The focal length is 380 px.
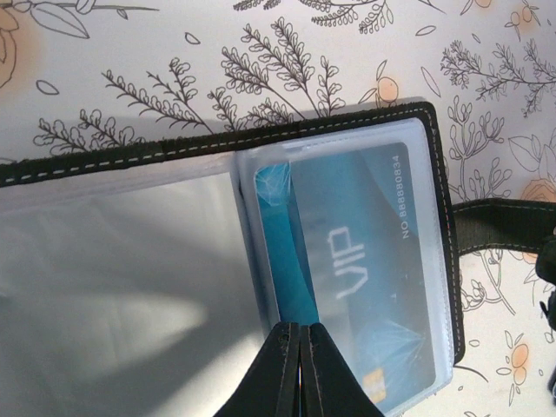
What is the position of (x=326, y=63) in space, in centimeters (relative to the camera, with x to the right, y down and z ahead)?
(1.6, -4.6, 11.9)

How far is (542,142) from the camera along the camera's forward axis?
170 millimetres

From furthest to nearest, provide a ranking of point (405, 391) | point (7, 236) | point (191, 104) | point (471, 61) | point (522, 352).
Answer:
point (522, 352) > point (471, 61) > point (405, 391) > point (191, 104) > point (7, 236)

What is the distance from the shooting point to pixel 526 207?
13.8 centimetres

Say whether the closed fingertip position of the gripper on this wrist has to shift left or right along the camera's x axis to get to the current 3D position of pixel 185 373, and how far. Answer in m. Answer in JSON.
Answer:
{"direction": "left", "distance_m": 0.031}

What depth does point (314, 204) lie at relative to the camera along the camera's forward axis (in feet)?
0.357

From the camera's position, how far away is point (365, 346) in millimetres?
117

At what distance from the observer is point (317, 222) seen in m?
0.110

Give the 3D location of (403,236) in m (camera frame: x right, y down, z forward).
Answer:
(0.041, 0.009, 0.121)

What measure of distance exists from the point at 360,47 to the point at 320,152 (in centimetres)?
4.4

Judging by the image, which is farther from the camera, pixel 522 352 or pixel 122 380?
pixel 522 352

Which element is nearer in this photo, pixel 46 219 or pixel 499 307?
pixel 46 219

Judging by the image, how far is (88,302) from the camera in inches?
3.55

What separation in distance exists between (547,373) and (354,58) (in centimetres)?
18.3

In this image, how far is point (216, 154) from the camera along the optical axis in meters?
0.105

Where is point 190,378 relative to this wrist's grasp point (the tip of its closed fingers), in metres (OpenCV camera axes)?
(-0.029, 0.012, 0.007)

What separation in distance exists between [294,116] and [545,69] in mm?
136

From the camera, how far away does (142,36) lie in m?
0.097

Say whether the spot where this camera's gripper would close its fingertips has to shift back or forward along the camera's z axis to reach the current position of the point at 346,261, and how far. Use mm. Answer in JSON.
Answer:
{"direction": "forward", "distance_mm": 18}

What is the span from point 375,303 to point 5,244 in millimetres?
99

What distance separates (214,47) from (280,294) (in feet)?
0.237

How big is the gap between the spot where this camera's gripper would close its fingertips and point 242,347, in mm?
22

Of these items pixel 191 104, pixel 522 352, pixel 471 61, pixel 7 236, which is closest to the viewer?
pixel 7 236

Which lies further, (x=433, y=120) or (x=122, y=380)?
(x=433, y=120)

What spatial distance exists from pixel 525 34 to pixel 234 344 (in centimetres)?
17.7

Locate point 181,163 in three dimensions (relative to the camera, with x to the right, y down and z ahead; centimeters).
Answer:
(-2.6, -1.2, 10.1)

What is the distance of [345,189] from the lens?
0.112 meters
